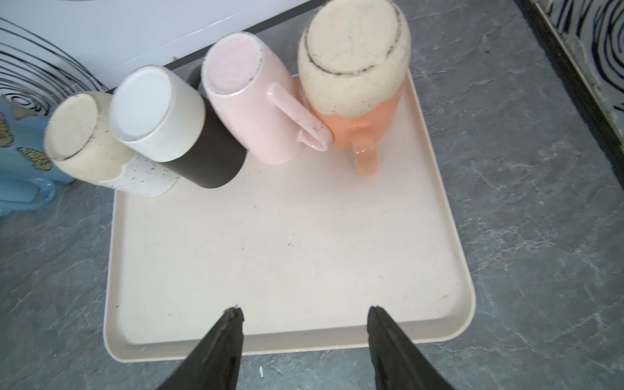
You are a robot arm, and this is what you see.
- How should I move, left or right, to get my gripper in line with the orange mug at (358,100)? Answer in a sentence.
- For alignment with the orange mug at (358,100), the direction of travel is right.
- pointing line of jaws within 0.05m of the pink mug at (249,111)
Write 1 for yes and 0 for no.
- 0
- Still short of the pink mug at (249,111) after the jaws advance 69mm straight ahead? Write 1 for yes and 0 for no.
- 1
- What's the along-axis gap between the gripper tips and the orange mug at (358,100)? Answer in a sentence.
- For the fingertips to be even with the orange mug at (358,100), the arm must advance 4.3in.
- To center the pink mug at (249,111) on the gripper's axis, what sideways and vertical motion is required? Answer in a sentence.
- The alignment correction needed for the pink mug at (249,111) in the tool frame is 1.6in left and 2.5in up.
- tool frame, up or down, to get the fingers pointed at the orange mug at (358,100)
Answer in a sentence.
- In the end effector's frame, the vertical direction toward the orange mug at (358,100) is up.
